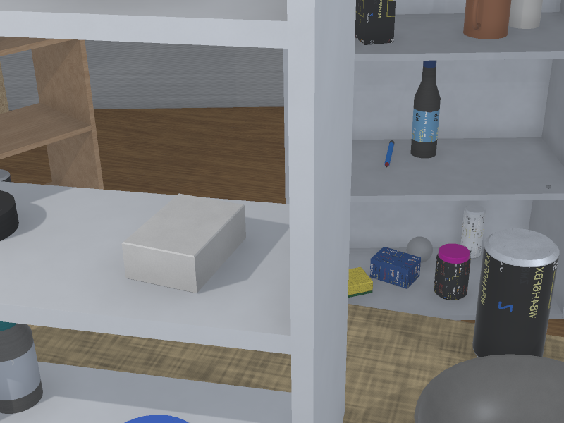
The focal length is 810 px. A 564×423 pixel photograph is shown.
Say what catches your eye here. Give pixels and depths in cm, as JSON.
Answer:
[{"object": "can", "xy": [515, 293], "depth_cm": 72.3}]

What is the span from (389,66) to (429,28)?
19.0 centimetres

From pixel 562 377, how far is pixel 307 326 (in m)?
0.319

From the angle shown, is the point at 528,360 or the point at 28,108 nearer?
the point at 528,360

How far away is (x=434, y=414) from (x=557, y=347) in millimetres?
197

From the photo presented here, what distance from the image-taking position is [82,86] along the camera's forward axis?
5.881ft

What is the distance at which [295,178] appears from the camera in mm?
434

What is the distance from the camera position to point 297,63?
1.328ft

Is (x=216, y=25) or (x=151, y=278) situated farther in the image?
(x=151, y=278)

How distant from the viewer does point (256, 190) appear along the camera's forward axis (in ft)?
8.218

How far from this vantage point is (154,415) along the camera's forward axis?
69.3 centimetres

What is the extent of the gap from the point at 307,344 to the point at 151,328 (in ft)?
0.319

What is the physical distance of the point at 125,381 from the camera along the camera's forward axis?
0.740m

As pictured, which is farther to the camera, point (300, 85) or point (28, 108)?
point (28, 108)

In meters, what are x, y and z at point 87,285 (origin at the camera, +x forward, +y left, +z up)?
(0.535, 0.128, -0.049)

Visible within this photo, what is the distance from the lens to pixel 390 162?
6.186 feet

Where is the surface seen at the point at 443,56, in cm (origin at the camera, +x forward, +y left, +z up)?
(159.2, -31.7, 30.3)

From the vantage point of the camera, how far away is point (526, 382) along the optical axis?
70.0 cm
